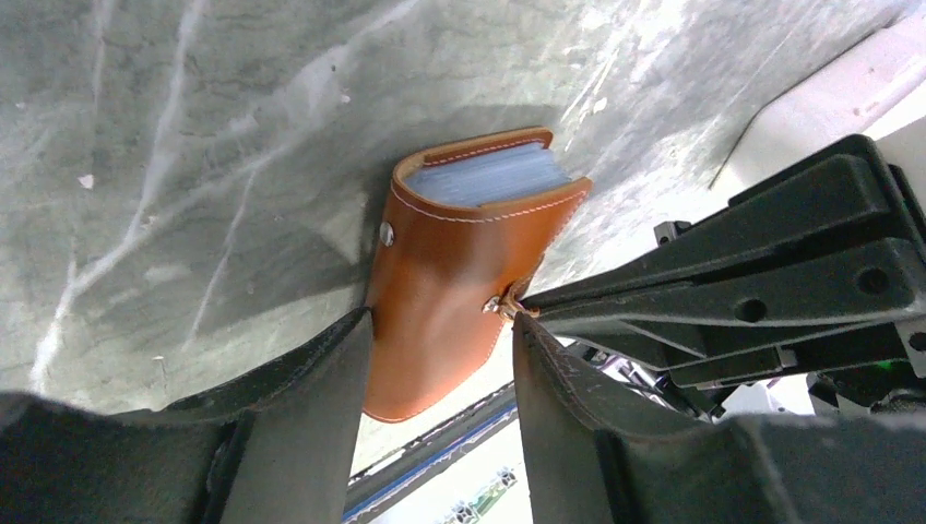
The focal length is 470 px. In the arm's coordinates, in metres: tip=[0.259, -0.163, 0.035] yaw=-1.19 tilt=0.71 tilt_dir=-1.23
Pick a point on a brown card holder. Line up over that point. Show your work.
Brown card holder: at (458, 259)
Going straight down, the gripper lands at: (439, 317)
Error right in the image ≈ 0.008 m
Error up in the image ≈ 0.025 m
Image right, in the arm's axes = (cos(yaw), sin(yaw)) = (cos(-1.19), sin(-1.19)) = (0.372, -0.928)
Image up, in the arm's axes = (-sin(yaw), cos(yaw)) = (0.928, 0.372)
Move = error right · image right + error up · image up = 0.008 · (0.372, -0.928) + 0.025 · (0.928, 0.372) = (0.026, 0.002) m
Target = tip + move = (0.259, -0.163) + (0.026, 0.002) = (0.285, -0.161) m
Length of the move = √(0.026² + 0.002²) = 0.026 m
Lined up before the move (within 0.02 m)? 0.026 ≥ 0.02, so no
